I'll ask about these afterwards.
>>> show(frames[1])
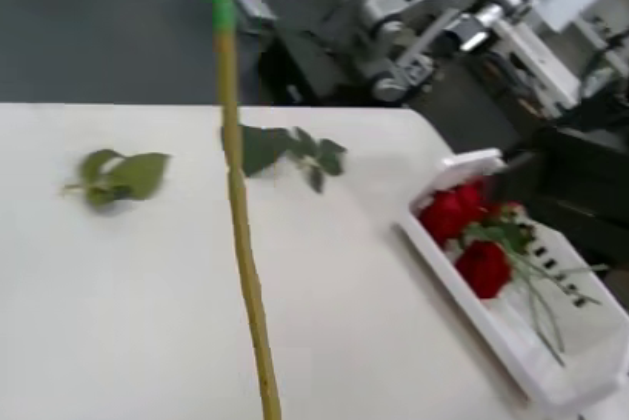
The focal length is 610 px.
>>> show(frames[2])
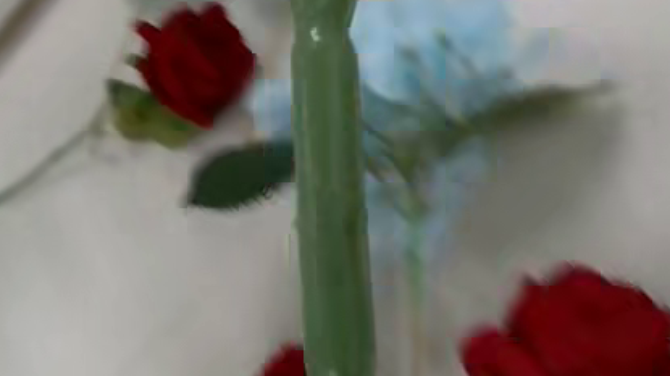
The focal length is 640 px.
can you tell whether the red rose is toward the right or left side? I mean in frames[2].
left
